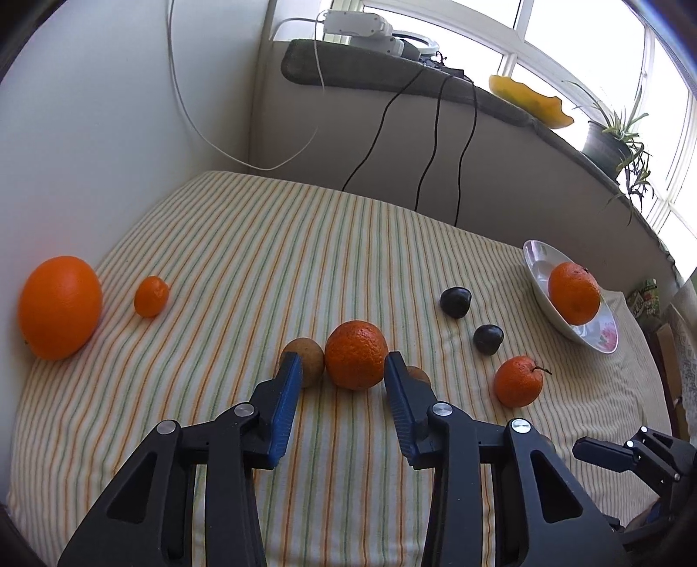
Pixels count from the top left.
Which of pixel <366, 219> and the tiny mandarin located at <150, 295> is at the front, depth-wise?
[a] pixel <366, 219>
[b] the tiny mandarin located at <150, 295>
b
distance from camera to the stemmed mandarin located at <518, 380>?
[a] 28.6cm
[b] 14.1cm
b
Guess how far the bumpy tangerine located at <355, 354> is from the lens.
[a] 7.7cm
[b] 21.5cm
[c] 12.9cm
c
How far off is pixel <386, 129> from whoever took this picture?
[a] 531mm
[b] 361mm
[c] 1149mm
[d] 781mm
b
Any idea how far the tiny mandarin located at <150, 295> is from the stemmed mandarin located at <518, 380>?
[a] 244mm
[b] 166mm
a
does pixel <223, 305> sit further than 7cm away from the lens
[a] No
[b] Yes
b
